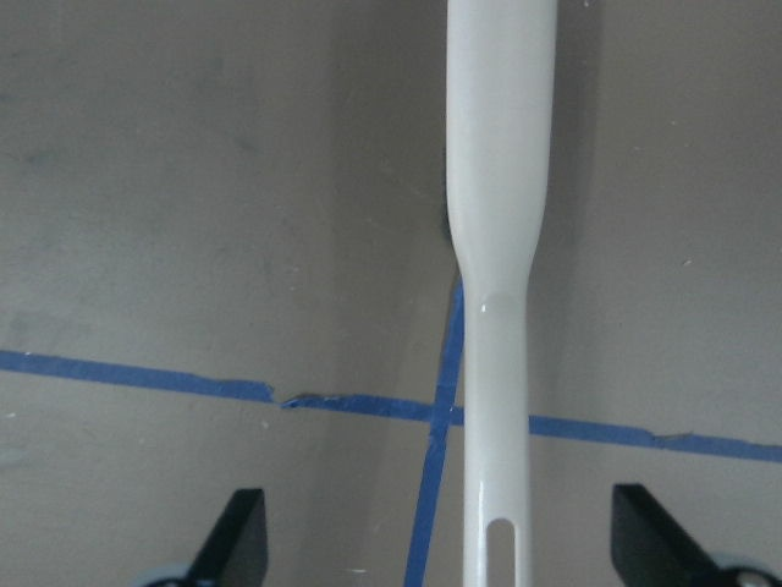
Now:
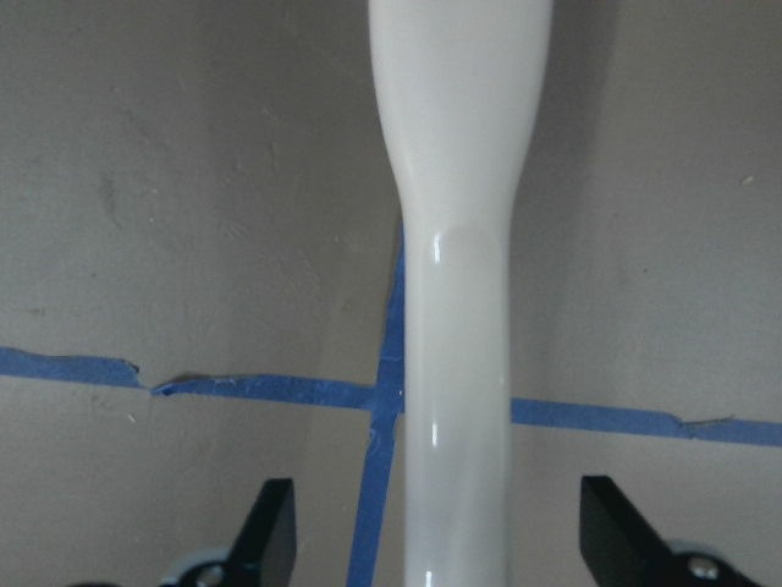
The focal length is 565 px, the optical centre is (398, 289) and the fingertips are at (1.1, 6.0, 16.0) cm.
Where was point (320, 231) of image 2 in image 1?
[400, 296]
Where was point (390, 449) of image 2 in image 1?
[443, 452]
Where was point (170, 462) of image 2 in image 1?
[289, 458]
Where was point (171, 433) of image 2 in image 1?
[291, 436]
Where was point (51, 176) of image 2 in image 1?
[232, 260]
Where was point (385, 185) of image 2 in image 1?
[444, 266]
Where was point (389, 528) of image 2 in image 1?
[441, 515]
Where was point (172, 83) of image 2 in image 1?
[312, 203]
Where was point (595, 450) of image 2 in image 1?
[592, 456]
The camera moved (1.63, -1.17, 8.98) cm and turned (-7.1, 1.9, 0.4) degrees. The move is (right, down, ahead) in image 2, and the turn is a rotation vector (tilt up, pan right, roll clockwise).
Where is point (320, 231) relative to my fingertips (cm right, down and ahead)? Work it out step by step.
Same point in image 1: (400, 296)
Lens distortion: small
Corrected for the turn = (400, 296) rotated by (7.1, -1.9, -0.4) degrees = (381, 226)
Disparity in x = 381 − 320 = 61 px
Pixels from centre = 381 − 398 = -17 px
Depth = (focal length × move right − pixels from centre × move ahead) / disparity = (565 × 1.63 − (-17) × 8.98) / 61 = (920.95 − (-152.66)) / 61 = 1073.61 / 61 = 17.6 cm
Right of the camera = (x − centre x) × depth / focal length = (320 − 398) × 17.6 / 565 = -2.4 cm
Down from the camera = (y − centre y) × depth / focal length = (231 − 289) × 17.6 / 565 = -1.8 cm
From the fingertips = (right, down, depth) − fingertips = (-2.4, -1.8, 17.6) − (1.1, 6.0, 16.0) = (-3.5, -7.8, 1.6) cm
Would closing now pinch that exact spot? no
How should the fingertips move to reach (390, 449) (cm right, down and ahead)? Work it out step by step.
Same point in image 1: (443, 452)
Lens distortion: small
Corrected for the turn = (443, 452) rotated by (7.1, -1.9, -0.4) degrees = (424, 378)
Disparity in y = 378 − 449 = -71 px
Pixels from centre = 378 − 289 = 89 px
Depth = (focal length × move down − pixels from centre × move ahead) / disparity = (565 × (-1.17) − 89 × 8.98) / (-71) = (-661.05 − 799.22) / (-71) = -1460.27 / (-71) = 20.6 cm
Right of the camera = (x − centre x) × depth / focal length = (390 − 398) × 20.6 / 565 = -0.3 cm
Down from the camera = (y − centre y) × depth / focal length = (449 − 289) × 20.6 / 565 = 5.8 cm
From the fingertips = (right, down, depth) − fingertips = (-0.3, 5.8, 20.6) − (1.1, 6.0, 16.0) = (-1.4, -0.2, 4.6) cm
Would closing now pinch that exact spot? no
